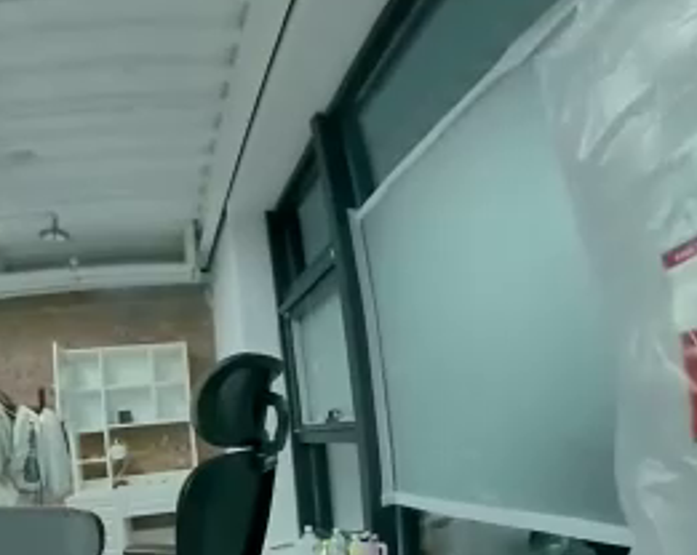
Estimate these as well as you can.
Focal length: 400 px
**Question:** How much more depth does the spot at (92,412) have than the spot at (471,222)? Round it.
**Answer:** 1.4 m

**Question:** In this picture, how far from the camera is the spot at (239,294)? Round it.
**Answer:** 2.6 m

**Question:** Does the camera see the spot at (327,86) from a shorter distance than the spot at (134,529)?
**Answer:** yes

**Question:** Which lies at the greater depth: the spot at (249,238) or the spot at (436,406)?
**Answer:** the spot at (249,238)

**Question:** Tell me how far it is between the spot at (327,86) and the spot at (134,529). Round it.
**Answer:** 3.1 m

